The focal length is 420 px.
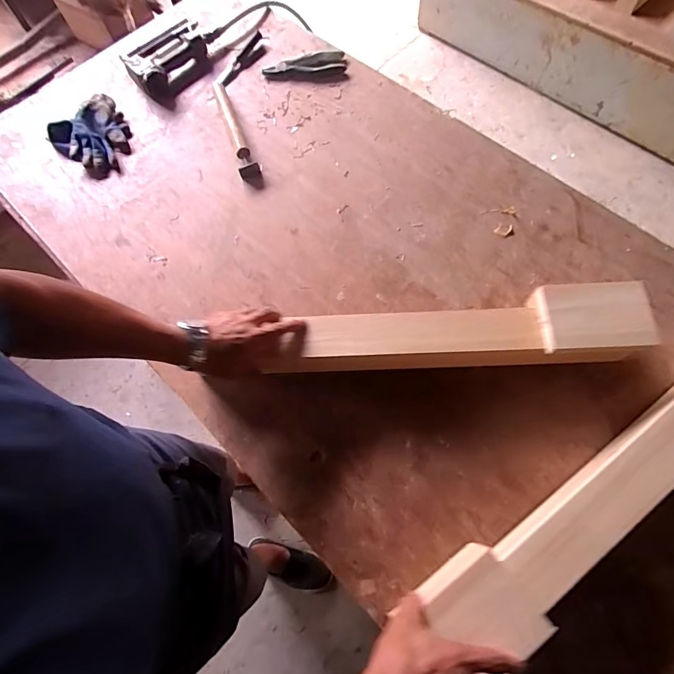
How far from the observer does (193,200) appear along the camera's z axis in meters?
0.95

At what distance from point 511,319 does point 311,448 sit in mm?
389

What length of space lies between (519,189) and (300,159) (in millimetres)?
484

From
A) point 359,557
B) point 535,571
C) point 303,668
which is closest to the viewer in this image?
point 535,571

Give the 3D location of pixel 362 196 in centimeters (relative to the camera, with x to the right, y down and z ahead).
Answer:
(5.6, -30.3, 90.4)

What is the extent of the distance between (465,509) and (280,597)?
940mm

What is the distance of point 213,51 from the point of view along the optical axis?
1127 mm

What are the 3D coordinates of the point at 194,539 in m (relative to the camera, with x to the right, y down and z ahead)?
(-0.171, 0.244, 0.504)

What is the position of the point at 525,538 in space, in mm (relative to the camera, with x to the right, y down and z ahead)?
(246, 263, 548)

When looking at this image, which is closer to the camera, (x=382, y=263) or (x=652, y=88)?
(x=382, y=263)

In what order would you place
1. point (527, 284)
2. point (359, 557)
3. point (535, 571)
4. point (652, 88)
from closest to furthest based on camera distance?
point (535, 571)
point (359, 557)
point (527, 284)
point (652, 88)

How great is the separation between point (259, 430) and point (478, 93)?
2219mm

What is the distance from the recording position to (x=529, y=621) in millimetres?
497

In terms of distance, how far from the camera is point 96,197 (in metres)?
0.96

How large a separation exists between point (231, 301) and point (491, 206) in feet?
1.85

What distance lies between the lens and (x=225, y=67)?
1.09 metres

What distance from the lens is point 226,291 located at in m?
0.83

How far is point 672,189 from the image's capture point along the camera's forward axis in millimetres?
1849

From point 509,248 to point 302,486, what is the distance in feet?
1.93

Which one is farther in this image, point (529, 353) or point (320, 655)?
point (320, 655)

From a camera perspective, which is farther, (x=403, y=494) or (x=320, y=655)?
(x=320, y=655)

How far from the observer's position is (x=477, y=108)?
7.100 ft

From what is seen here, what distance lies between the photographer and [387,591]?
601mm
